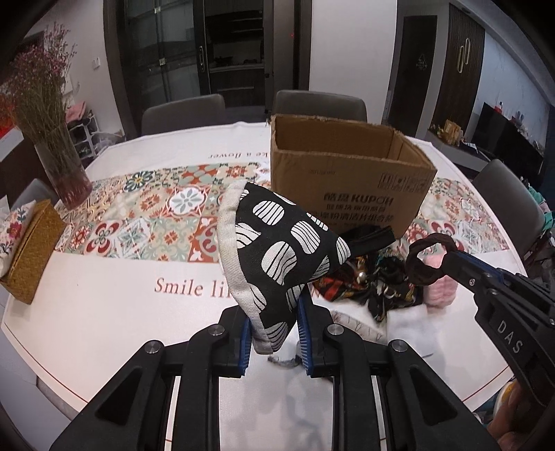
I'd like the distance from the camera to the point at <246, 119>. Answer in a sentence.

The z-distance from the camera to the point at <246, 119> is 260.5 cm.

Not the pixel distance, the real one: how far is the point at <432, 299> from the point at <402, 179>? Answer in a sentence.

The estimated distance from the point at <402, 179> to the point at <432, 299> is 17.5 cm.

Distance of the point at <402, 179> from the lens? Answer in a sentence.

The camera sees the point at <402, 179> at a depth of 24.3 cm.

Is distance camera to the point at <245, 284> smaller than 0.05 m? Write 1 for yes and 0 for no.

0

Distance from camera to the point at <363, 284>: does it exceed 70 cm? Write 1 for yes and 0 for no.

0

